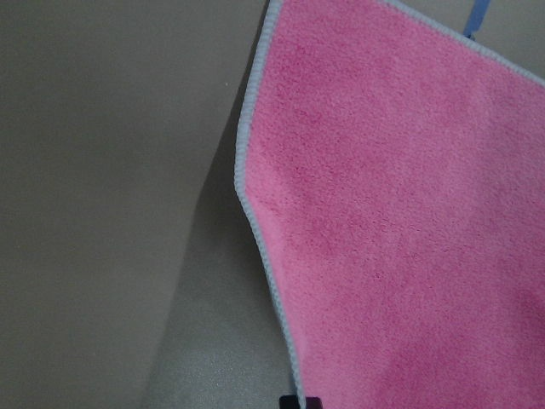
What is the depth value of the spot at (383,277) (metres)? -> 0.236 metres
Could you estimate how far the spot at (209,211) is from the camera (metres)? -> 0.211 metres
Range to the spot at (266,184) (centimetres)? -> 21.0 centimetres
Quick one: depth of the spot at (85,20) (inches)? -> 7.2 inches
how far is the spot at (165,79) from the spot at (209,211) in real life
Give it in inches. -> 2.8 inches
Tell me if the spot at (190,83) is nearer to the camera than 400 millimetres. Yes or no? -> Yes
